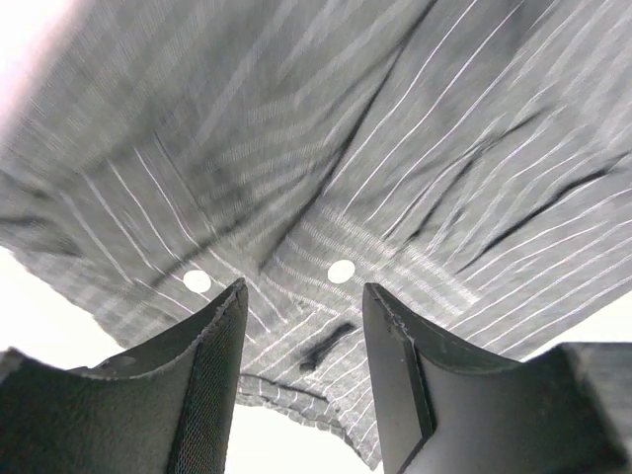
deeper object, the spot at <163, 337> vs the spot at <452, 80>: The spot at <452, 80>
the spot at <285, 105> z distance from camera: 5.8 inches
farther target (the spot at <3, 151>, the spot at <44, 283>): The spot at <44, 283>
